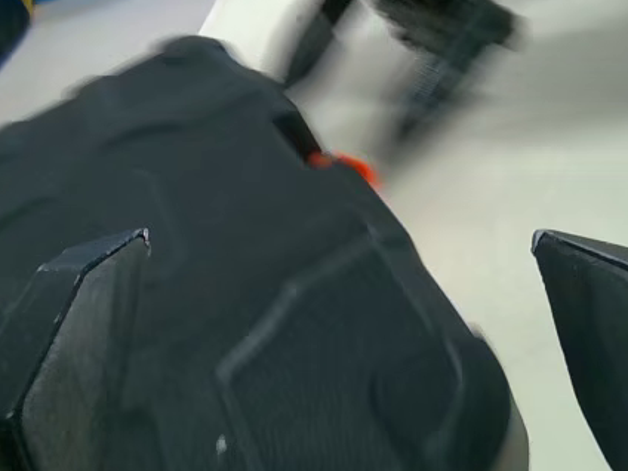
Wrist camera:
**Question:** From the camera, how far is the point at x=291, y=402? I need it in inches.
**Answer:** It's 5.6 inches away.

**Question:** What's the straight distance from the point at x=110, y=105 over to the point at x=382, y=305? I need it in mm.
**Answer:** ~175 millimeters

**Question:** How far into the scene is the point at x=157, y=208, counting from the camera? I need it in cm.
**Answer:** I'd say 20.9 centimeters.

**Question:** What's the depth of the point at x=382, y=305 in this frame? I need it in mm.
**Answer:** That's 151 millimeters.

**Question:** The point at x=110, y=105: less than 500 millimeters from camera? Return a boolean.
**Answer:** true

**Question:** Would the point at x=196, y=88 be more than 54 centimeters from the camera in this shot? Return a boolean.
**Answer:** false

